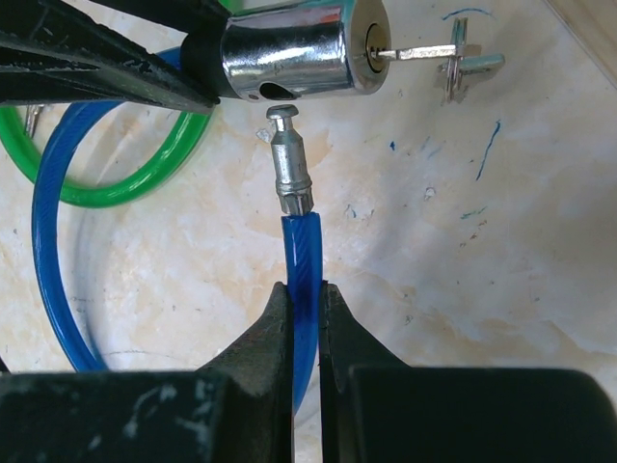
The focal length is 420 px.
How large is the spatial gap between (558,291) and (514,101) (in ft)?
0.251

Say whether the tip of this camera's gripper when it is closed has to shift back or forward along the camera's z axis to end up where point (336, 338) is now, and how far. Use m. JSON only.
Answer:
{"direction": "back", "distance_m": 0.056}

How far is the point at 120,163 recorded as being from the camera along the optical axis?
244 mm

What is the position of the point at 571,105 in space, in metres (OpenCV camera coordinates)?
(0.098, -0.047, 0.151)

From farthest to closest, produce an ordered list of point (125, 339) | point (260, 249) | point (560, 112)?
point (125, 339) → point (260, 249) → point (560, 112)

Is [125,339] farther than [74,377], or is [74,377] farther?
[125,339]

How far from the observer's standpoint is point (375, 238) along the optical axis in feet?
0.614

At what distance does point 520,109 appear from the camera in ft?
0.520

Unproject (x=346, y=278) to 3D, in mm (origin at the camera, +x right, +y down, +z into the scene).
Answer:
(18, 22, 195)

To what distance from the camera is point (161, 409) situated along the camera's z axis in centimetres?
3.2

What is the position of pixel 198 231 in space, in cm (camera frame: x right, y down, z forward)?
(-5.9, 0.0, 22.6)

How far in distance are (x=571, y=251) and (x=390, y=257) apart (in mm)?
71

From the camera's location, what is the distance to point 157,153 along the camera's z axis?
221 millimetres

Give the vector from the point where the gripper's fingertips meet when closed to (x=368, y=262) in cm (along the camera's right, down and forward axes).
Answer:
(2.5, -0.7, 4.1)

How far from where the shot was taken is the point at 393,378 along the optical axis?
0.111 ft

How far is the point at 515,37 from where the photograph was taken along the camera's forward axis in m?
0.157

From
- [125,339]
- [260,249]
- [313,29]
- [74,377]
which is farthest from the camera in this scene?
[125,339]

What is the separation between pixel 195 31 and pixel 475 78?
0.355 ft

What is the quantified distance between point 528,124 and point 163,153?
172mm

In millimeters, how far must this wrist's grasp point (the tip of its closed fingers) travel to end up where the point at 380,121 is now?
82

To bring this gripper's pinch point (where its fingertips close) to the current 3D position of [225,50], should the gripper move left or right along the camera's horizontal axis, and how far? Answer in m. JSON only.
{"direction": "left", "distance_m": 0.025}

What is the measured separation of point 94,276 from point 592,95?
27.4 cm

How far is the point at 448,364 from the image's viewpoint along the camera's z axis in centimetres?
18.0

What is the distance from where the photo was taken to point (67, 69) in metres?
0.106

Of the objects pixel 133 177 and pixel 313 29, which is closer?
pixel 313 29

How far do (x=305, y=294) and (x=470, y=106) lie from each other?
0.103 meters

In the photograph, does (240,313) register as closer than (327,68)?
No
